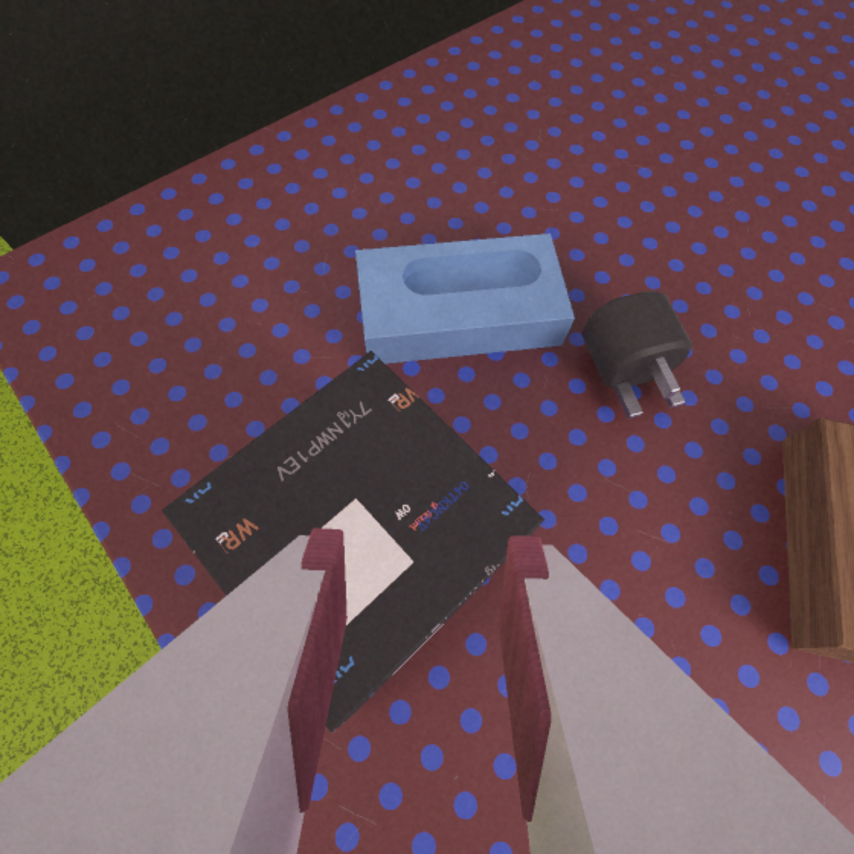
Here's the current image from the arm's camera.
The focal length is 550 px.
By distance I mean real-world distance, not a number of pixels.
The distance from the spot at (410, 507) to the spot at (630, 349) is 0.132 m.
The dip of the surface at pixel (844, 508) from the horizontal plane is 0°.
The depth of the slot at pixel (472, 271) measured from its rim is 0.009 m.
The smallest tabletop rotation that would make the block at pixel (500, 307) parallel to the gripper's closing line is 10°.
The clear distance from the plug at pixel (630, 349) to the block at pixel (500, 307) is 0.007 m.
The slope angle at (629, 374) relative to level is 89°.
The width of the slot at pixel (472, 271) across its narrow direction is 0.023 m.
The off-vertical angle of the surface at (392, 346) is 0°.
